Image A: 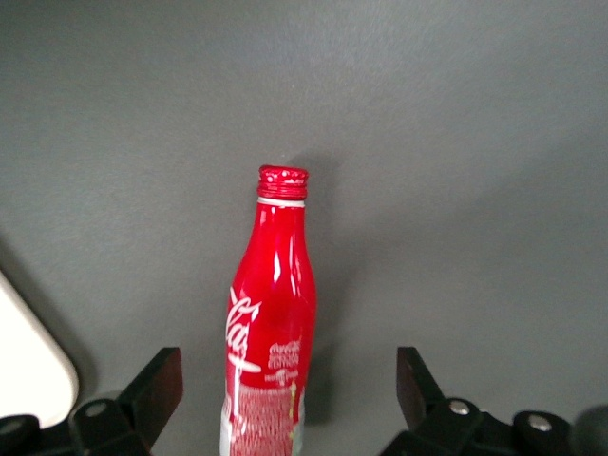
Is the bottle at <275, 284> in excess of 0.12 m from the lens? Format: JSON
{"answer": true}

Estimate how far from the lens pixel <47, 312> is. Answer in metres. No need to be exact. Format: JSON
{"answer_m": 0.24}

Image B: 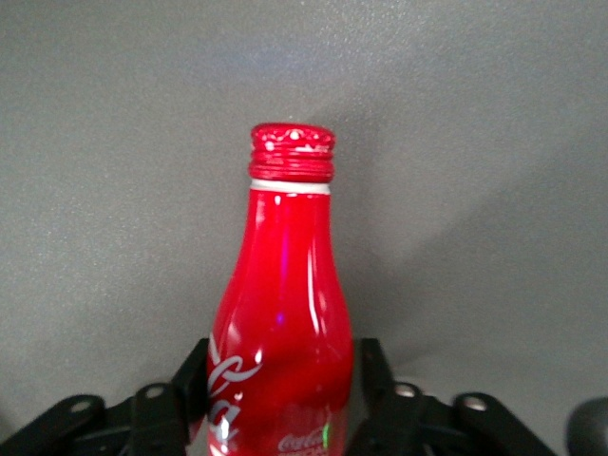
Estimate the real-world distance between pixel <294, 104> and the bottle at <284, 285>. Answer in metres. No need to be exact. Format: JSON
{"answer_m": 0.07}

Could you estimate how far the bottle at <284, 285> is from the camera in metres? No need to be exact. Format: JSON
{"answer_m": 0.12}

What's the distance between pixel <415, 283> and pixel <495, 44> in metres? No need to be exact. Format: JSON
{"answer_m": 0.10}

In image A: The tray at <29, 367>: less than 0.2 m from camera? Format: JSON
{"answer": false}

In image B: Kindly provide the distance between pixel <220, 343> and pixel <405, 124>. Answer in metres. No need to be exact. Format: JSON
{"answer_m": 0.11}

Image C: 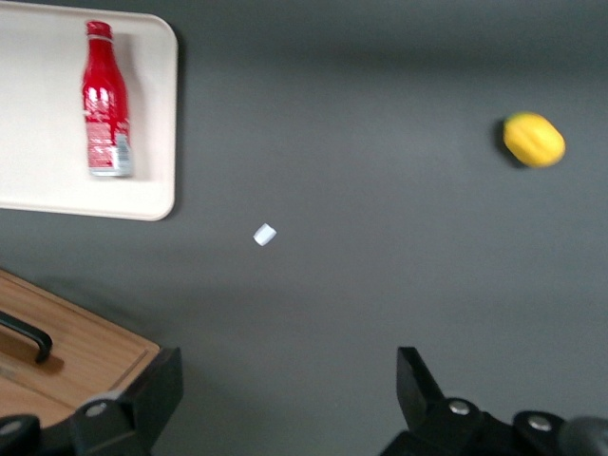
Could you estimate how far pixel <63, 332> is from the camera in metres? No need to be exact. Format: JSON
{"answer_m": 0.48}

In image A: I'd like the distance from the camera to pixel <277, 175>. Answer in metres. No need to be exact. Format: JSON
{"answer_m": 0.19}

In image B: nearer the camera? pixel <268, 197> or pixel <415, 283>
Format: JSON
{"answer": "pixel <268, 197>"}

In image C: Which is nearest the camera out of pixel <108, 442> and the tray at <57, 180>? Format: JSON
{"answer": "pixel <108, 442>"}

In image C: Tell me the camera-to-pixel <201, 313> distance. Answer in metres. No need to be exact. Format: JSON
{"answer_m": 0.54}

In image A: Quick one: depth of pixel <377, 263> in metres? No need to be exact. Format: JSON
{"answer_m": 0.24}

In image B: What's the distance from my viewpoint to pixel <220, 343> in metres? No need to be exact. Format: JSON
{"answer_m": 0.12}

